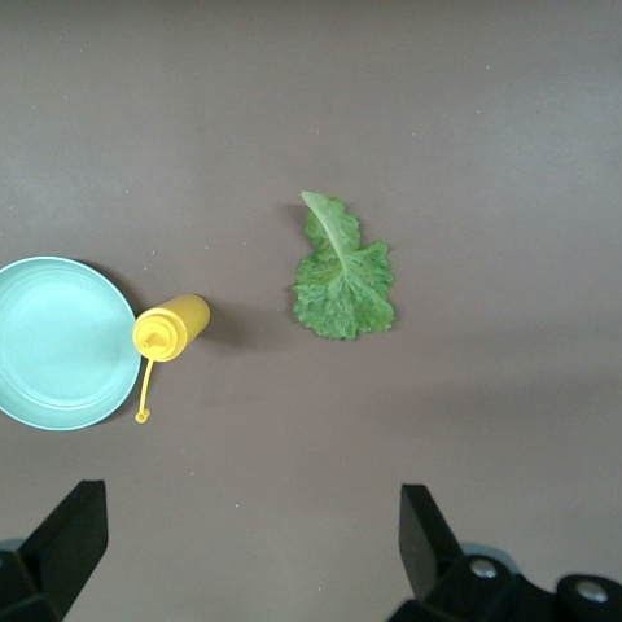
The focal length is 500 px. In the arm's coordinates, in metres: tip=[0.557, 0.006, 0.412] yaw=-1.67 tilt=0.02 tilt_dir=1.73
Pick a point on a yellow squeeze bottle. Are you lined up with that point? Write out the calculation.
Yellow squeeze bottle: at (165, 329)
Going straight down, the gripper lands at: (285, 321)
Gap right in the picture ≈ -0.097 m
Gap up in the picture ≈ 0.015 m
Picture right, in the arm's axes = (cos(yaw), sin(yaw)) = (cos(-1.67), sin(-1.67)) = (-0.099, -0.995)
Picture up, in the arm's axes = (-sin(yaw), cos(yaw)) = (0.995, -0.099)
Move = gap right × picture right + gap up × picture up = -0.097 × (-0.099, -0.995) + 0.015 × (0.995, -0.099) = (0.025, 0.095) m
Goal = tip + move = (0.557, 0.006) + (0.025, 0.095) = (0.582, 0.101) m
Distance to move = √(0.025² + 0.095²) = 0.098 m
Lined up (within 0.02 m)? 0.098 ≥ 0.02, so no
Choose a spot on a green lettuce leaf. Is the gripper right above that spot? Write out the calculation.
Green lettuce leaf: at (344, 279)
Going straight down, the gripper lands at: (285, 321)
Gap right in the picture ≈ 0.065 m
Gap up in the picture ≈ 0.050 m
Picture right, in the arm's axes = (cos(yaw), sin(yaw)) = (cos(-1.67), sin(-1.67)) = (-0.099, -0.995)
Picture up, in the arm's axes = (-sin(yaw), cos(yaw)) = (0.995, -0.099)
Move = gap right × picture right + gap up × picture up = 0.065 × (-0.099, -0.995) + 0.050 × (0.995, -0.099) = (0.043, -0.070) m
Goal = tip + move = (0.557, 0.006) + (0.043, -0.070) = (0.600, -0.064) m
Distance to move = √(0.043² + (-0.070)²) = 0.082 m
Lined up (within 0.02 m)? 0.082 ≥ 0.02, so no
